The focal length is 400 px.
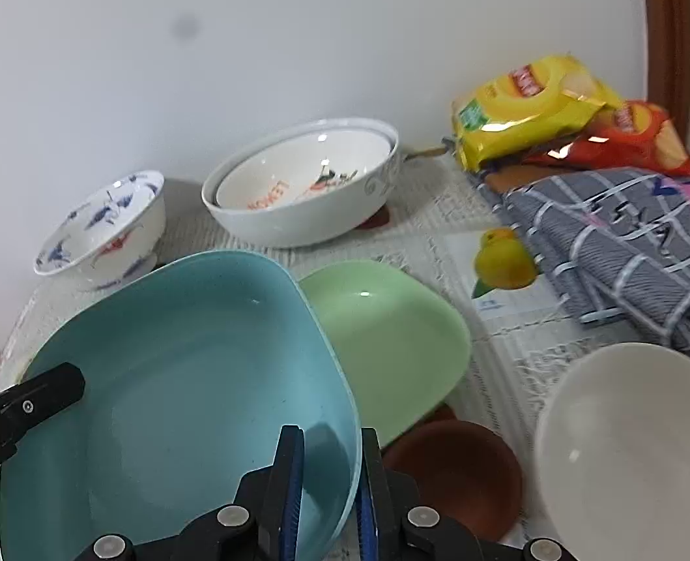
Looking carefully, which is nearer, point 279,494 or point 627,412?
point 279,494

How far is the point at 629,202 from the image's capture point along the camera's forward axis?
0.873ft

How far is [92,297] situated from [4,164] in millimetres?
263

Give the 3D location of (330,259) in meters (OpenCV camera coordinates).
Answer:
(-0.012, -0.018, 0.345)

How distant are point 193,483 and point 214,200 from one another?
0.971 ft

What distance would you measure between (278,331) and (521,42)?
476 millimetres

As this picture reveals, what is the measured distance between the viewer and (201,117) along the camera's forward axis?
433 mm

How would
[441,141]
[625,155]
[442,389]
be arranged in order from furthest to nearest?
[441,141] → [625,155] → [442,389]

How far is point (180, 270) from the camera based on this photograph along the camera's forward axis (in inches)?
6.47

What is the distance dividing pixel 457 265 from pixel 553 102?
199mm

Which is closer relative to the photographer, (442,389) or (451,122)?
(442,389)

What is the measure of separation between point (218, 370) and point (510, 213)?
27.2 centimetres

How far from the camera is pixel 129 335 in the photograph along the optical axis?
16.6 centimetres

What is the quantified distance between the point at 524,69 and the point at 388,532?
44.4cm

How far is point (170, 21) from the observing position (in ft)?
1.157

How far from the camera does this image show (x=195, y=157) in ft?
1.511

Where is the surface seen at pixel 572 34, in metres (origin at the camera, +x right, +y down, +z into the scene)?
(0.296, -0.335, 0.393)

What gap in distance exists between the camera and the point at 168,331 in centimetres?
17.0

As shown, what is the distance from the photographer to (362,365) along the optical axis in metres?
0.259

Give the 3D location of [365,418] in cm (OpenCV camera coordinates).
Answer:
(1.3, 8.1, 22.9)

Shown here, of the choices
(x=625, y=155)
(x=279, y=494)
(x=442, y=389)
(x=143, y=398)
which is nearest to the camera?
(x=279, y=494)

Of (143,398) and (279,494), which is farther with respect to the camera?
(143,398)

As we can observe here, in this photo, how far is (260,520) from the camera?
6.9 centimetres
